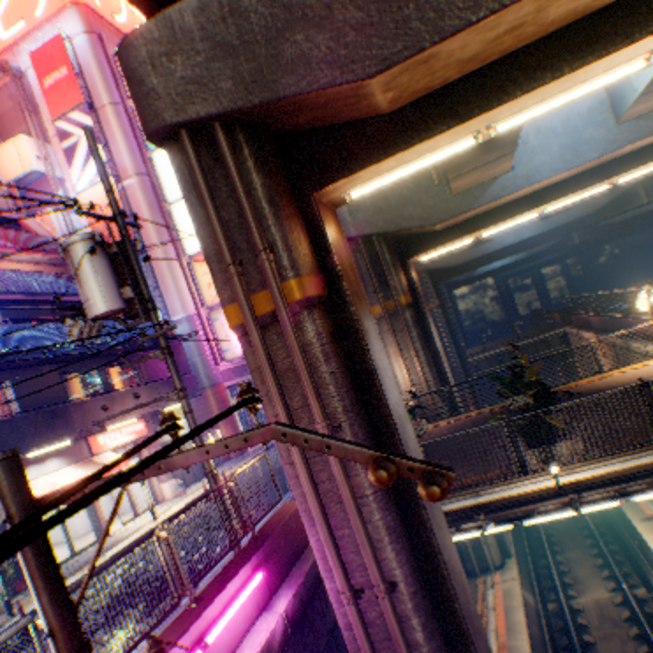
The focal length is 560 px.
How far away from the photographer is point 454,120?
8.81m

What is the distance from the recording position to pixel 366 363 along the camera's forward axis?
9.22m

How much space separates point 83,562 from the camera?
59.1 feet

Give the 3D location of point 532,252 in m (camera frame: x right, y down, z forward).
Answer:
(22.64, -7.88, 66.08)

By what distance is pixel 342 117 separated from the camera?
8.89 m

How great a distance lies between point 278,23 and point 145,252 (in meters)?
27.9

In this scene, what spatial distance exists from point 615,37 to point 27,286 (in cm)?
2269

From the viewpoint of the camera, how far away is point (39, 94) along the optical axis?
35.3 meters

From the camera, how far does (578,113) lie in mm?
20100

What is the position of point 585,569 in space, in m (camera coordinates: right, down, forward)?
(9.99, 9.53, 22.04)

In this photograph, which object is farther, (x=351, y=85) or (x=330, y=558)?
(x=330, y=558)

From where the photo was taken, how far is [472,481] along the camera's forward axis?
1241 centimetres

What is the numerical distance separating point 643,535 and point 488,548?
5.33 meters

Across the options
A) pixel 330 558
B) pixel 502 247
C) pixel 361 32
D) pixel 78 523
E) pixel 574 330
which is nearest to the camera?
pixel 361 32

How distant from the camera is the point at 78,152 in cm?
3376

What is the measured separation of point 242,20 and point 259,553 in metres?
8.36

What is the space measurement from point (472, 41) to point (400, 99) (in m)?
1.25

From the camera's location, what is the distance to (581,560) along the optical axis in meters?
22.8

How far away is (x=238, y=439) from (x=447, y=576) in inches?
283

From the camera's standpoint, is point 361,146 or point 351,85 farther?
point 361,146

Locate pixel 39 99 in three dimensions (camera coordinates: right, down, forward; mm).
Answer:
(-18071, -14084, 35336)

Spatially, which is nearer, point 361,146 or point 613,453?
point 361,146

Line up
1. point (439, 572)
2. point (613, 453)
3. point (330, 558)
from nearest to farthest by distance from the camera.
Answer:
point (330, 558) → point (439, 572) → point (613, 453)
